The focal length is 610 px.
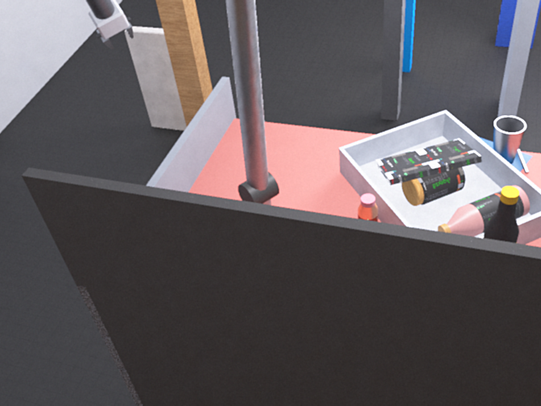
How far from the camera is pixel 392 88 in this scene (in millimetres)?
2862

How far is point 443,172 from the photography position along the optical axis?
134.4cm

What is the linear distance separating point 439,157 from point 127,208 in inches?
28.90

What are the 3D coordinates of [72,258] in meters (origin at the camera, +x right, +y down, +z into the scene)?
(-0.351, 0.098, 1.092)

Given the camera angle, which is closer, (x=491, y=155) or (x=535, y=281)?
(x=535, y=281)

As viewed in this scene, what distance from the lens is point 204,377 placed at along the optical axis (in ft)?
4.08

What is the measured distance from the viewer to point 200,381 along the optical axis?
1.26 meters

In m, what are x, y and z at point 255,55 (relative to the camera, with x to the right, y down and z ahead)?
(-0.024, -0.240, 0.997)

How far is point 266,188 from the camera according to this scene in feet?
4.00

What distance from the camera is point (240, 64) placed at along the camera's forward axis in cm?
100.2

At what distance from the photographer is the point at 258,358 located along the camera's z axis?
1.12m

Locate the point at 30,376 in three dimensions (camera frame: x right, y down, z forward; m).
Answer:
(-0.825, 0.598, 2.128)

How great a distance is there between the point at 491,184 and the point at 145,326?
834 millimetres

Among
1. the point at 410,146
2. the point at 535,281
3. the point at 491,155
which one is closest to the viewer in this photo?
the point at 535,281

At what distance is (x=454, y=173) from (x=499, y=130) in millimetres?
161

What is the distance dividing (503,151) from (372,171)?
308 millimetres

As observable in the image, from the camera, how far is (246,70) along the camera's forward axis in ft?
3.31

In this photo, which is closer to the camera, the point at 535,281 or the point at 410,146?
the point at 535,281

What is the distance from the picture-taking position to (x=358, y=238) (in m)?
0.82

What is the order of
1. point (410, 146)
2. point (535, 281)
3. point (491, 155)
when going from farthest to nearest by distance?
point (410, 146), point (491, 155), point (535, 281)

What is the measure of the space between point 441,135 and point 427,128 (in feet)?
0.19

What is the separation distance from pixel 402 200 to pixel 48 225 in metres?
0.77
